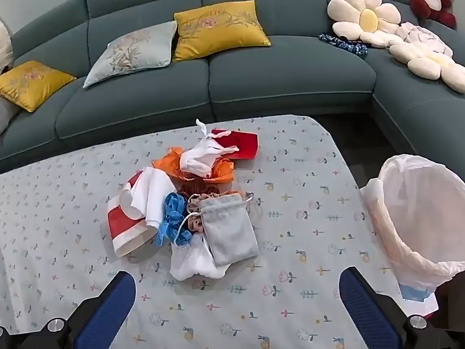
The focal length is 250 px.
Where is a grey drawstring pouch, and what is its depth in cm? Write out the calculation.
Position in the image: (226, 221)
Opposite edges: (218, 196), (237, 261)
Span in pixels = √((237 − 218)² + (261 − 196)²) = 68 px
True span ≈ 9.3 cm
Depth = focal length × true span ÷ span in pixels = 250 × 9.3 ÷ 68 = 34.2 cm
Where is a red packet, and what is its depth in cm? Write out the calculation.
Position in the image: (244, 141)
Opposite edges: (219, 144), (258, 145)
Span in pixels = √((258 − 219)² + (145 − 144)²) = 39 px
True span ≈ 7.4 cm
Depth = focal length × true span ÷ span in pixels = 250 × 7.4 ÷ 39 = 47.4 cm
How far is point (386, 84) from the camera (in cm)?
79.7
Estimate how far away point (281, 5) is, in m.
1.06
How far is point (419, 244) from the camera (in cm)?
47.6
